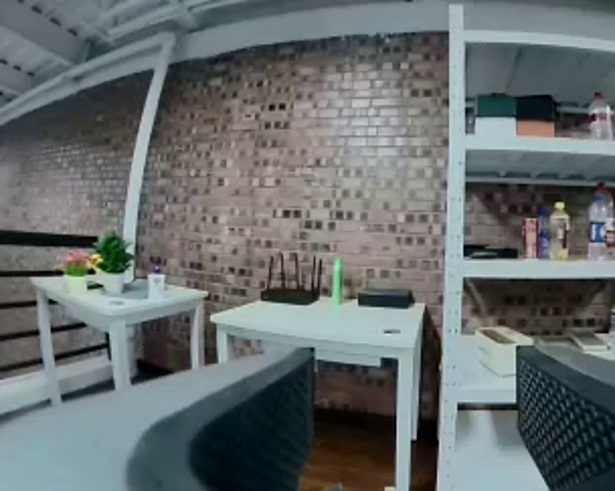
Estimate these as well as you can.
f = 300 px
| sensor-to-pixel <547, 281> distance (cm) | 120 |
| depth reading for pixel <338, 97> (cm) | 169 |
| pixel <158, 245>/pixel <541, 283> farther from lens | pixel <158, 245> |
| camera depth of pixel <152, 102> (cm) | 217 |
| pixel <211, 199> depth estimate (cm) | 206 |
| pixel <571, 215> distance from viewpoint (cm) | 114 |
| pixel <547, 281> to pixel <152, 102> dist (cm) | 282 |
